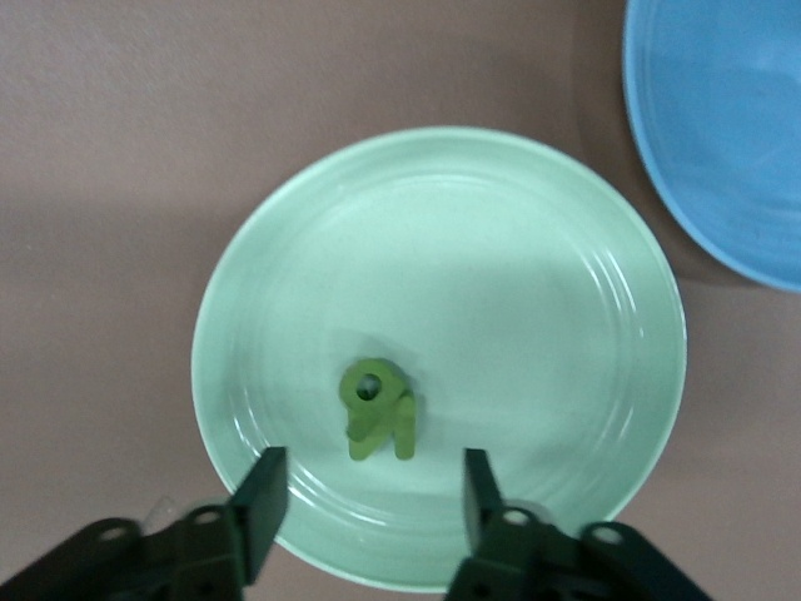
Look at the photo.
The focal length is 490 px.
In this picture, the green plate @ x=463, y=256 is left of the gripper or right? right
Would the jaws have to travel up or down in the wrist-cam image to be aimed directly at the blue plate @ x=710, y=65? up
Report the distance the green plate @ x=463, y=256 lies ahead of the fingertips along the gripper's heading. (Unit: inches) 1.8in
